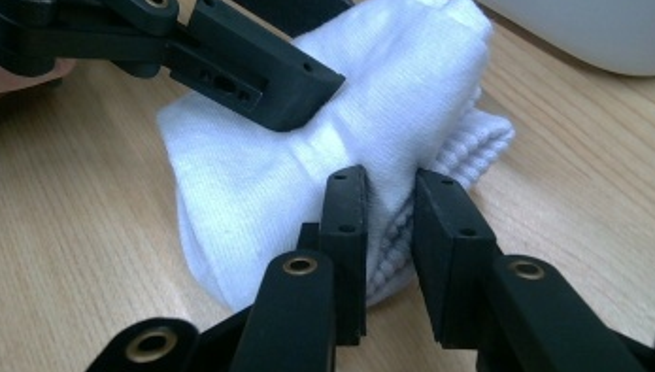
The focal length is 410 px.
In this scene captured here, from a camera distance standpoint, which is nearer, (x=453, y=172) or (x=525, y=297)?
(x=525, y=297)

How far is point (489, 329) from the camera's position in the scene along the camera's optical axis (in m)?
0.069

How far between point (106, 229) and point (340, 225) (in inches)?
3.75

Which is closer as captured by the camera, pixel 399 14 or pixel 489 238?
pixel 489 238

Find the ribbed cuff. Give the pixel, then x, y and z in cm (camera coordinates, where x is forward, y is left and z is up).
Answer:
(480, 144), at (11.0, -4.2, 1.1)

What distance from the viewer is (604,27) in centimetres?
11.9

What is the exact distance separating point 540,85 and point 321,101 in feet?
0.273

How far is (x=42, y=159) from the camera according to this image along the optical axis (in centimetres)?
15.5

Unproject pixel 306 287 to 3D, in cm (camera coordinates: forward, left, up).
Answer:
(6.5, 0.3, -1.6)

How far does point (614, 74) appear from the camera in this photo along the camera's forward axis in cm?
13.4

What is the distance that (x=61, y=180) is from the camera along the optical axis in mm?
149

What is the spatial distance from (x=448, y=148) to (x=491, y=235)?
42 millimetres

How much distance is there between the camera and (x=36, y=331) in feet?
0.404

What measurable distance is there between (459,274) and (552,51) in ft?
0.367

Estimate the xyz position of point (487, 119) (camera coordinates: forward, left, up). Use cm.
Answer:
(11.2, -4.5, 1.8)

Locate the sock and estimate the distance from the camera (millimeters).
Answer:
(238, 182), 107 millimeters

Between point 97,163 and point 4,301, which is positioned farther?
point 97,163

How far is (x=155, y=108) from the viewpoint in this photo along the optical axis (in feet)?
0.522

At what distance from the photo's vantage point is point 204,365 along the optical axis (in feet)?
0.202
